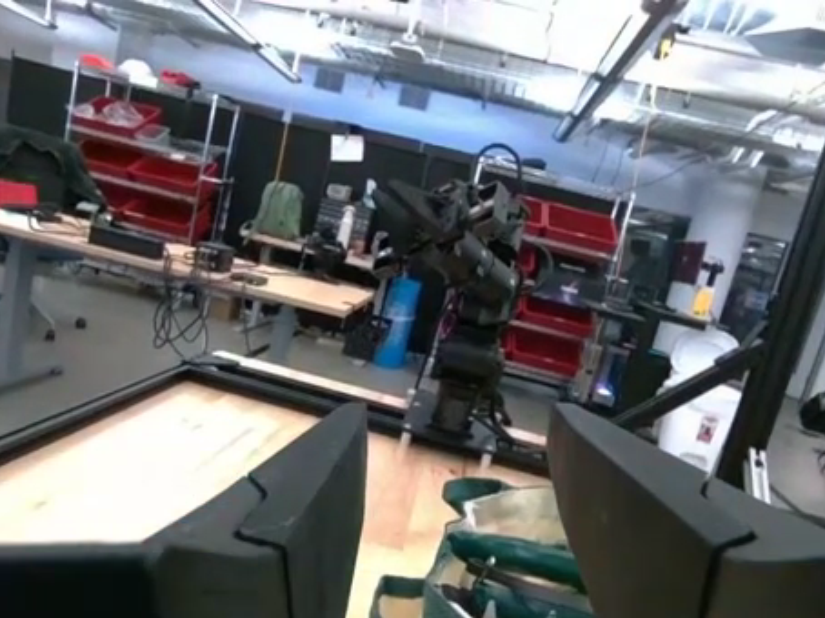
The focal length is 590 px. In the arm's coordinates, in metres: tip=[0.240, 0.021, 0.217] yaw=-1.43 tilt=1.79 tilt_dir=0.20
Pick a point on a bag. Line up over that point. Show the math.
Bag: at (498, 580)
Going straight down, the gripper lands: below the image
Offset right in the image ≈ 0.049 m
Offset up in the image ≈ 0.112 m
Image right, in the arm's axes = (cos(yaw), sin(yaw)) = (cos(-1.43), sin(-1.43)) = (0.140, -0.990)
Image up, in the arm's axes = (-sin(yaw), cos(yaw)) = (0.990, 0.140)
Move = offset right × image right + offset up × image up = 0.049 × (0.140, -0.990) + 0.112 × (0.990, 0.140) = (0.118, -0.033) m
Target = tip + move = (0.240, 0.021) + (0.118, -0.033) = (0.358, -0.012) m
Distance to move = √(0.118² + (-0.033)²) = 0.123 m
Lined up already (within 0.02 m)? 0.123 ≥ 0.02, so no
